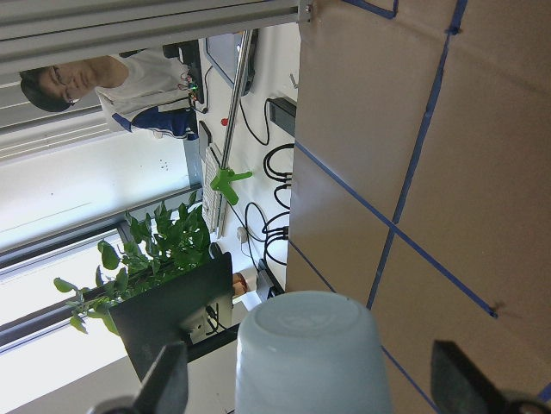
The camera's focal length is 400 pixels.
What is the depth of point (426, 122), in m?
0.43
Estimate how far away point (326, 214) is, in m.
0.68
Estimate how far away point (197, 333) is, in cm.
116.5
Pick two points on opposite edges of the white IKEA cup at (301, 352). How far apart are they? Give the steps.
True span: about 5.7 cm
Endpoints: (238, 352), (381, 352)
Span in pixels = 381 - 238 = 143 px
